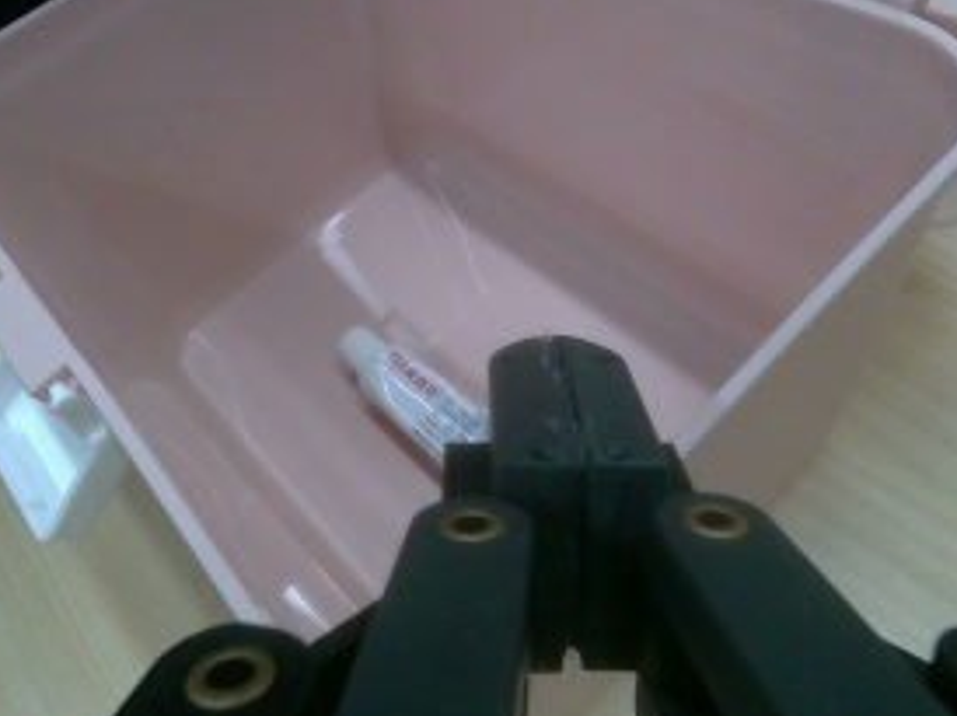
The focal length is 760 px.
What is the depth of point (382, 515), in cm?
24.5
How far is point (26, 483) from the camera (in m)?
0.156
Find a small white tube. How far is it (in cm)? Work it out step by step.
Position in the image: (410, 396)
Edges: (388, 414), (432, 370)
Size in pixels = sqrt((432 - 388)^2 + (414 - 370)^2) = 62 px
Actual size ≈ 2.0 cm
Depth = focal length * actual size / size in pixels = 760 * 2.0 / 62 = 24.5 cm
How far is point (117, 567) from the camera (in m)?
0.254
